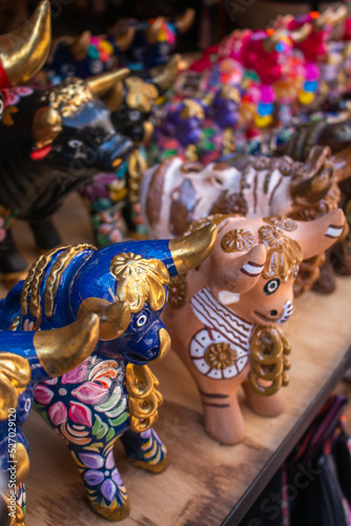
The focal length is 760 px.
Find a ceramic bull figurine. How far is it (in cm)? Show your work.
Location: (242, 312)
Endpoints: (206, 430), (275, 216)
Size in pixels = √((275 - 206)² + (430 - 216)²) = 225 px
Actual size ≈ 13.0 cm
Depth = focal length × actual size / size in pixels = 760 × 13.0 / 225 = 43.9 cm
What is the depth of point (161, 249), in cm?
37.2
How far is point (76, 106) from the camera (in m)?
0.487
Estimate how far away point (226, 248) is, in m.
0.413
